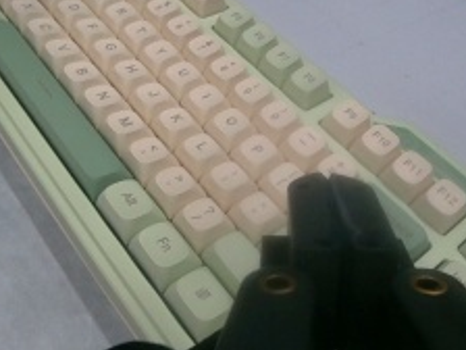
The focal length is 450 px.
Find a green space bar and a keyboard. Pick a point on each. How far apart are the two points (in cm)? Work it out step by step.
Green space bar: at (80, 144), depth ≈ 17.9 cm
Keyboard: at (161, 109), depth ≈ 20.0 cm
Offset across the image ≈ 3.2 cm
Depth offset = 20.0 − 17.9 = 2.1 cm
Straight-line distance = √(offset across the image² + depth offset²) = √(3.2² + 2.1²) = 3.8 cm
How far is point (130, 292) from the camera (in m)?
0.155
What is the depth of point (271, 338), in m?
0.062
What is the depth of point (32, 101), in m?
0.189
